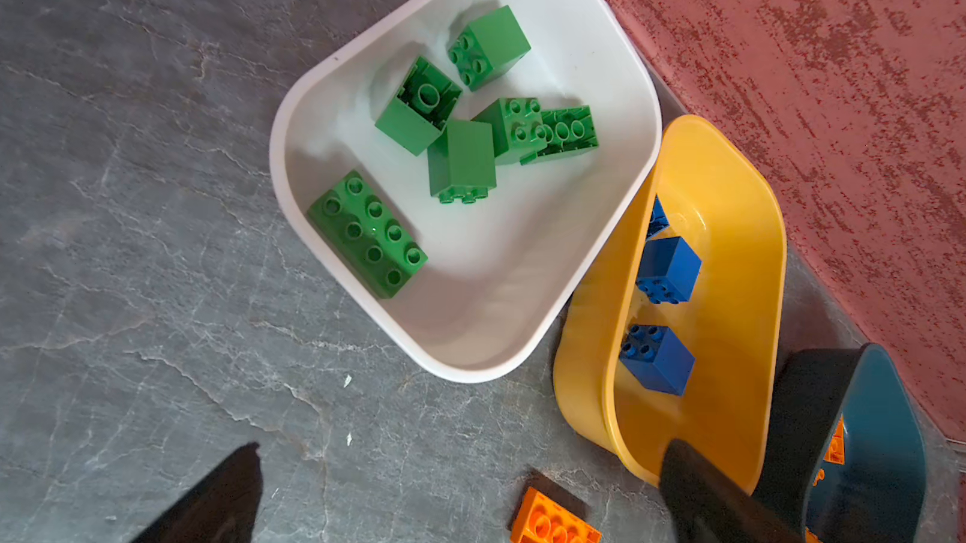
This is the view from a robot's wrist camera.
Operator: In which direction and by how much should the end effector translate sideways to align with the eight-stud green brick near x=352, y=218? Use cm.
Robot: It comes to 5.6 centimeters to the left.
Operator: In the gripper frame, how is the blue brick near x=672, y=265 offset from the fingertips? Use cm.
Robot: It's 16.7 centimeters to the right, 7.5 centimeters down and 20.9 centimeters forward.
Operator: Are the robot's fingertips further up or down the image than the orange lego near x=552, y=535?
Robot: The robot's fingertips are further up in the image.
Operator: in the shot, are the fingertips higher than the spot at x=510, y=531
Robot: Yes.
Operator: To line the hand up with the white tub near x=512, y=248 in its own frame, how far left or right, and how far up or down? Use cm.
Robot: The alignment correction needed for the white tub near x=512, y=248 in the end effector's frame is 3.8 centimeters to the right and 4.9 centimeters down.
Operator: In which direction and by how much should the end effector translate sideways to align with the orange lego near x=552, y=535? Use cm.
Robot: It comes to 6.1 centimeters to the right.
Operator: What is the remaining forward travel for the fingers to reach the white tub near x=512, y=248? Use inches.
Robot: 7.5 inches from the fingertips.
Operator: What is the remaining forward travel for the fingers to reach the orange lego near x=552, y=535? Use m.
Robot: Around 0.091 meters to go.
